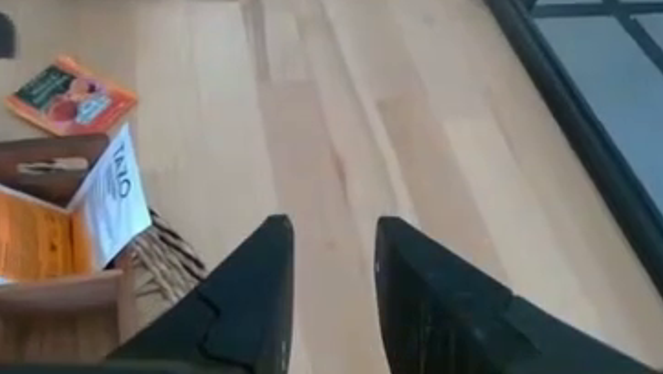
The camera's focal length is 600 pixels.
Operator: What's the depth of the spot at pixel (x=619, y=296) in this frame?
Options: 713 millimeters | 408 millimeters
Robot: 408 millimeters
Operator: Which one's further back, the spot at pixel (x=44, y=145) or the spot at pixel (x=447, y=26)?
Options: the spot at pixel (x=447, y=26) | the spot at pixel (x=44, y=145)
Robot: the spot at pixel (x=447, y=26)
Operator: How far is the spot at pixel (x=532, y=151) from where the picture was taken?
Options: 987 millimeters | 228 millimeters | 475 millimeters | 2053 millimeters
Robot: 475 millimeters
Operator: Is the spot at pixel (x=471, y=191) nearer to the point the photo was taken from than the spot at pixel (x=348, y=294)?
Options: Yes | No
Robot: No
